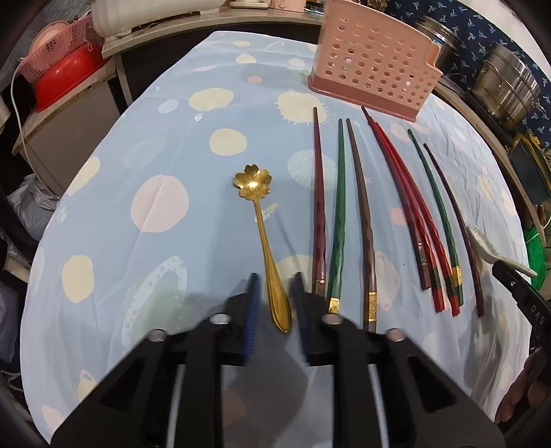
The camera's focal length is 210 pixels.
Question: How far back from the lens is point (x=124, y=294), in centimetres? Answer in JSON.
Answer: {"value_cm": 10.3}

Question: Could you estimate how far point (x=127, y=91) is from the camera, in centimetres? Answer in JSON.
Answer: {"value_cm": 36.0}

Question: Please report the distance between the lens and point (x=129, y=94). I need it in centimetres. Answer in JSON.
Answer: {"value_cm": 37.2}

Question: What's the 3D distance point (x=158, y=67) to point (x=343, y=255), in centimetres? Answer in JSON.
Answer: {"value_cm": 59.7}

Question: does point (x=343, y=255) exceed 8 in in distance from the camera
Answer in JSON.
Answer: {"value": false}

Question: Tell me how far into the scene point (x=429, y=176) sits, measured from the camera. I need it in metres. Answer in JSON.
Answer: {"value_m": 0.201}

